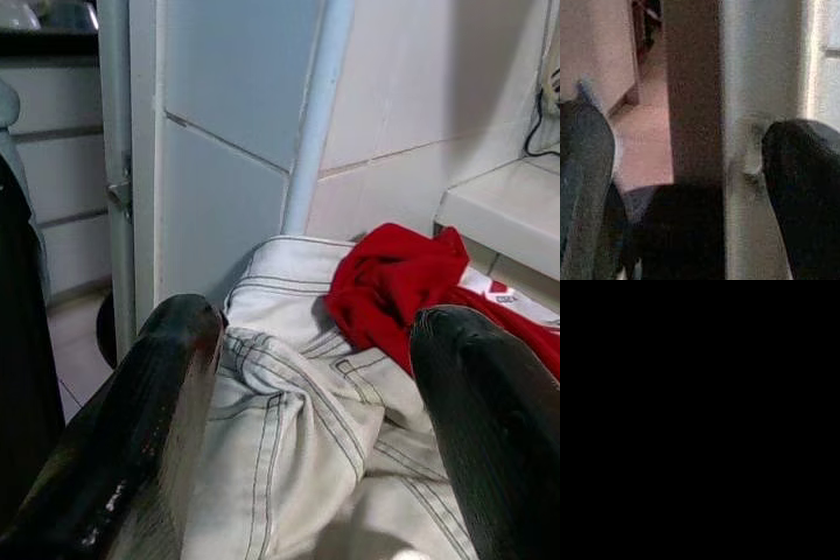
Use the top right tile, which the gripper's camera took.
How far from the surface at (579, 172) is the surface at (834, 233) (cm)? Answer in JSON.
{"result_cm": 3.6}
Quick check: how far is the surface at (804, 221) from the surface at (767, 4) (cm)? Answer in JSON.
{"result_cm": 21.4}
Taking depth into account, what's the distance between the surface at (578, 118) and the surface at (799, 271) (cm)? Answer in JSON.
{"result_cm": 4.6}
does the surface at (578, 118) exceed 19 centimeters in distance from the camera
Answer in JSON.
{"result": false}
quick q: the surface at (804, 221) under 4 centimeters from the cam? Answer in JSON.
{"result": false}
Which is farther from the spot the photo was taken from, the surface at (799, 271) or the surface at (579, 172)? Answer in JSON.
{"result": "surface at (799, 271)"}
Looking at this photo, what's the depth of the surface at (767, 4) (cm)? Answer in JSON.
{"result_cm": 28.3}
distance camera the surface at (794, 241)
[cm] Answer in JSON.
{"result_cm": 9.6}
